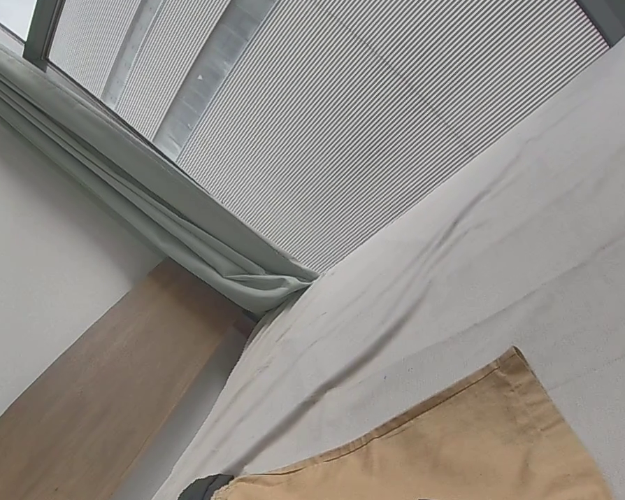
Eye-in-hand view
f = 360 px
the surface at <542, 361> to the surface at <259, 265> straight line:
1113 millimeters
the surface at <177, 456> to the surface at <319, 440> straight line:
762 millimeters
the surface at <191, 387> to the surface at <212, 288> straight line:
429 millimeters
the surface at <212, 288> or the surface at <542, 361> in front:
the surface at <542, 361>
front-most of the surface at <191, 387>, the surface at <177, 456>:
the surface at <177, 456>
the surface at <319, 440> distance from lens:
500 millimeters
